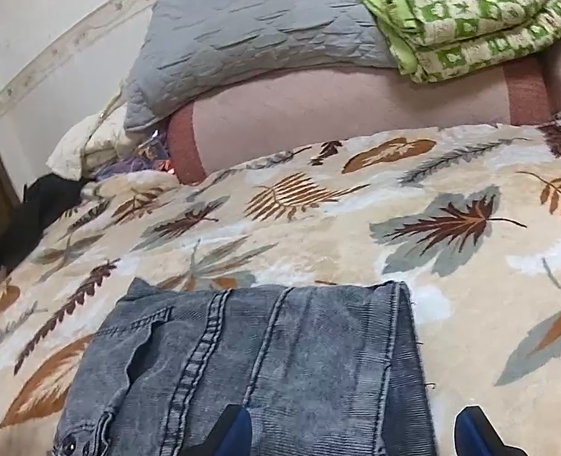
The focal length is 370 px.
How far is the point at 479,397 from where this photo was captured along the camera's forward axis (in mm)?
165

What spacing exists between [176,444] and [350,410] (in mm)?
85

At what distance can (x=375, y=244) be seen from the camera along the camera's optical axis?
34.0 centimetres

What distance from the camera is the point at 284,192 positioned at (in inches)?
20.80

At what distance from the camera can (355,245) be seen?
349 millimetres

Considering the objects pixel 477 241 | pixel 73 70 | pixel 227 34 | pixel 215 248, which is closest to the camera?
pixel 477 241

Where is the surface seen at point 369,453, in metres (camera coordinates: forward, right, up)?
(0.132, 0.035, -0.094)

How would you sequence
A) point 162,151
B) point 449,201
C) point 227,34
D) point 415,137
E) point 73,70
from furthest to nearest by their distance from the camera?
point 73,70 > point 162,151 > point 227,34 > point 415,137 > point 449,201

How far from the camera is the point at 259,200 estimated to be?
53.2 cm

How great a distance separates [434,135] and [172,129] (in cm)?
54.8

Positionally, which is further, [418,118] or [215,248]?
[418,118]

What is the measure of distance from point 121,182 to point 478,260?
766mm

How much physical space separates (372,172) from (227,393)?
1.315 feet

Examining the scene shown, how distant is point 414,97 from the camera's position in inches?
24.67

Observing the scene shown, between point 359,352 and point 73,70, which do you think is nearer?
point 359,352

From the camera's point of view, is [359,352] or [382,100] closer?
[359,352]

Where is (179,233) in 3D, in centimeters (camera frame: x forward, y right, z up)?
(52.1, -14.5, -0.4)

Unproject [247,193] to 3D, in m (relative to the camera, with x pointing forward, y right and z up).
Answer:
(0.577, -0.052, 0.054)

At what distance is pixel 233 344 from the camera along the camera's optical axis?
19.6 centimetres

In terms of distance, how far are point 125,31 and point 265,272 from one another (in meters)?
1.009

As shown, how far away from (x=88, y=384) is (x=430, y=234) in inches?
12.20

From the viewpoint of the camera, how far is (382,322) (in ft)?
0.633

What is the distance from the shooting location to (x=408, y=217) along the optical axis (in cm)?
36.5
